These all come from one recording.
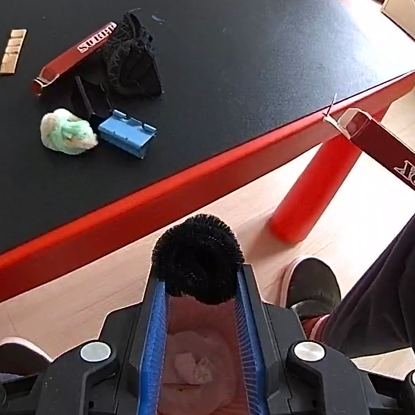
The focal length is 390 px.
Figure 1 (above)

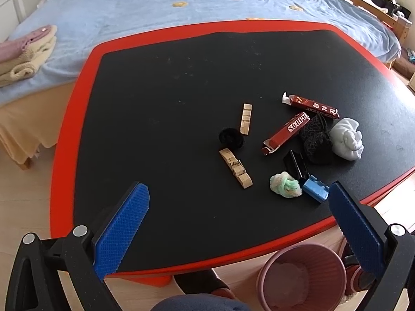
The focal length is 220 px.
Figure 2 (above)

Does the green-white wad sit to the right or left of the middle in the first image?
left

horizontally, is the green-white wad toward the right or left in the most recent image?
right

